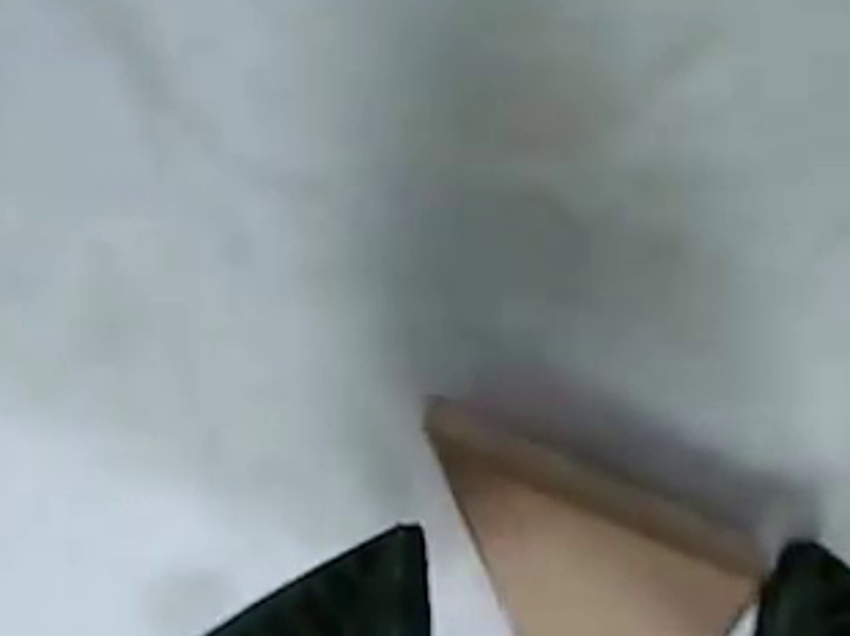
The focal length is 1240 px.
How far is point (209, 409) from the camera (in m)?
0.139
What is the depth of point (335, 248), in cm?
12.5
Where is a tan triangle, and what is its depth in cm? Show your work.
Position in the image: (618, 588)
Opposite edges: (509, 615), (715, 525)
Span in the image = √((715 - 509)² + (615 - 525)²) = 225 px
True span ≈ 2.6 cm
Depth = focal length × true span / span in the image = 1240 × 2.6 / 225 = 14.3 cm
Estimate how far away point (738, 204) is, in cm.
11.6
